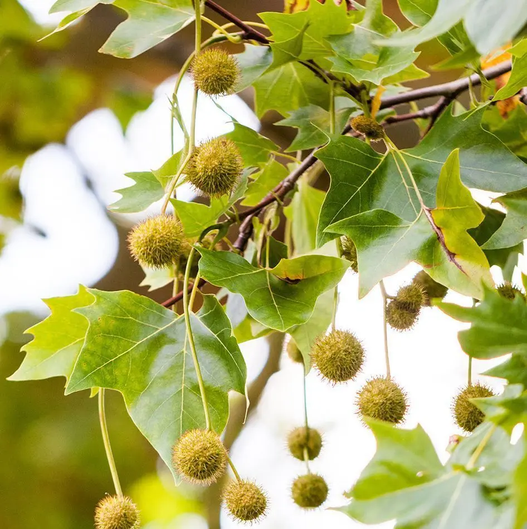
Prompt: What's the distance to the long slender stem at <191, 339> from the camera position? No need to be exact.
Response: 19 in.

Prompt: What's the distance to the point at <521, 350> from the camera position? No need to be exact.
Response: 16 in.

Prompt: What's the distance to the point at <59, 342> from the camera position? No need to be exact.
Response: 20 in.

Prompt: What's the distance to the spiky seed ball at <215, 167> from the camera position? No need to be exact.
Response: 19 in.

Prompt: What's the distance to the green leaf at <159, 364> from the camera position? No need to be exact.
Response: 19 in.

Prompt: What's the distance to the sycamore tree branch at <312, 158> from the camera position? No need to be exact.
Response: 20 in.

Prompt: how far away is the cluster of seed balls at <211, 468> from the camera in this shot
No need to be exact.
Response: 18 in.

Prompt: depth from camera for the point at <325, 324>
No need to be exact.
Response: 20 in.

